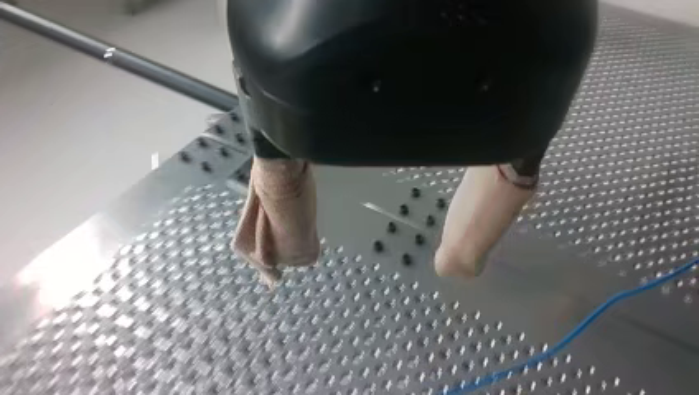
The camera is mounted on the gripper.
Operator: Calculate the distance from the point at <675, 295> to the point at <295, 374>. (in cm) Round it. Don't use digits.
Robot: Thirty-six centimetres.
Operator: What's the distance between the point at <498, 336> and the point at <167, 306>? (in cm) Round it. Don't use digits.
Robot: Twenty-eight centimetres.
Operator: How long would a straight line from the point at <665, 323> to the point at <144, 214> be? (in cm) Round it. Don't use digits.
Robot: Fifty centimetres.
Operator: What depth would a depth sensor at the camera report for the point at <167, 306>? (in cm) Round it. Don't use digits.
Robot: Forty-three centimetres.
Operator: closer to camera: the point at <295, 374> or the point at <675, 295>?
Robot: The point at <295, 374>.
Operator: What is the depth value of the point at <144, 214>? (in cm) Round it. Don't use digits.
Robot: Fifty centimetres.
Operator: Say the depth of the point at <434, 190>. (in cm) Round it. Don't use digits.
Robot: Fifty-six centimetres.
